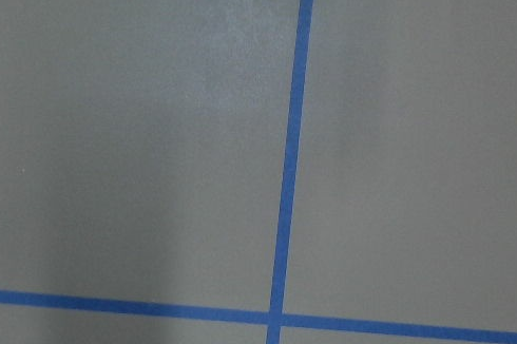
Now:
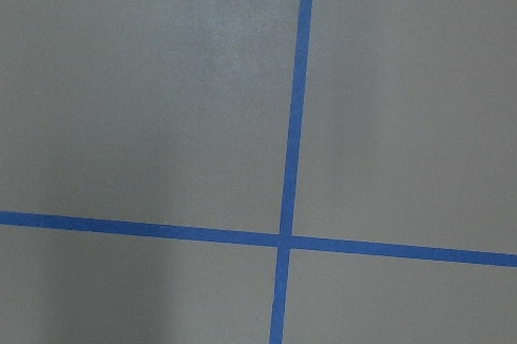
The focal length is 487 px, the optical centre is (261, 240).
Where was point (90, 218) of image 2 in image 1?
[84, 296]
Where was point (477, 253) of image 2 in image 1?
[470, 331]
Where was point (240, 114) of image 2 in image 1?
[231, 193]
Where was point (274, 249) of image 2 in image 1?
[265, 326]
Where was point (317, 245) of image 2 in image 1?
[307, 322]
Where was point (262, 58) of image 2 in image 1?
[253, 137]
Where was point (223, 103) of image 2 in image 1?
[214, 183]
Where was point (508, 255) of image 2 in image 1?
[502, 333]
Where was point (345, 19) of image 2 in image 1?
[337, 97]
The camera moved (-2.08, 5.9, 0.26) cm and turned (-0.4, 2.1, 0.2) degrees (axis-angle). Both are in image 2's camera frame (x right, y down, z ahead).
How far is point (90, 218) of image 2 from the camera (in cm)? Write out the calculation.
In image 1: (84, 296)
Lens distortion: small
Corrected for the turn = (84, 296) rotated by (0.4, -2.1, -0.2) degrees = (64, 294)
Parallax in y = 294 − 218 = 76 px
Pixels from centre = 294 − 240 = 54 px
Depth = (focal length × move down − pixels from centre × move ahead) ÷ parallax = (487 × 5.9 − 54 × 0.26) ÷ 76 = (2873.3 − 14.04) ÷ 76 = 2859.26 ÷ 76 = 37.6 cm
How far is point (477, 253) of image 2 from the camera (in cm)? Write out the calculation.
In image 1: (470, 331)
Lens distortion: small
Corrected for the turn = (470, 331) rotated by (0.4, -2.1, -0.2) degrees = (449, 325)
Parallax in y = 325 − 253 = 72 px
Pixels from centre = 325 − 240 = 85 px
Depth = (focal length × move down − pixels from centre × move ahead) ÷ parallax = (487 × 5.9 − 85 × 0.26) ÷ 72 = (2873.3 − 22.1) ÷ 72 = 2851.2 ÷ 72 = 39.6 cm
